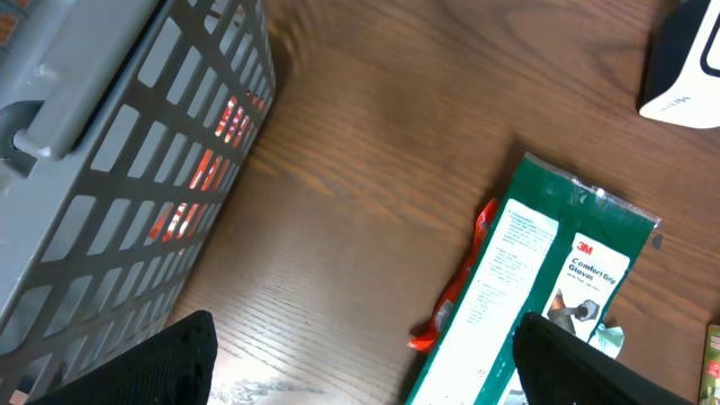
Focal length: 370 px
Is pixel x=48, y=311 more remote from the camera than pixel x=689, y=232? Reply YES or NO. -> NO.
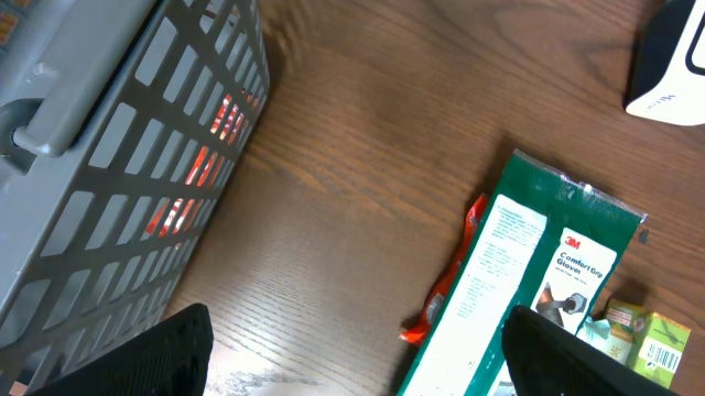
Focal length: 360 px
Is pixel x=120, y=19 more remote from the camera than pixel x=538, y=343? Reply YES or NO. -> YES.
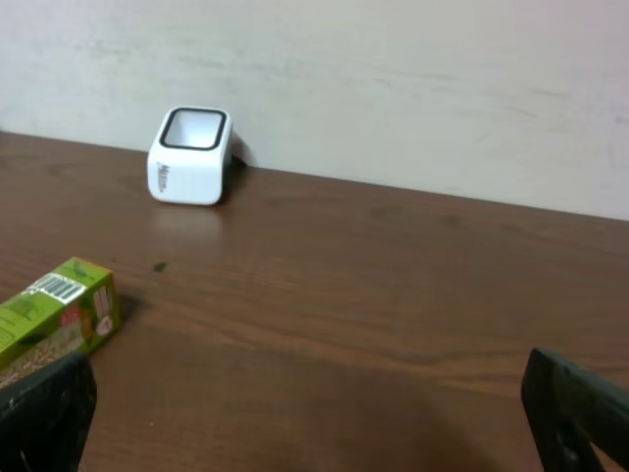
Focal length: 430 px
Is pixel x=36, y=156 more remote from the camera than pixel x=611, y=331? Reply YES or NO. -> YES.
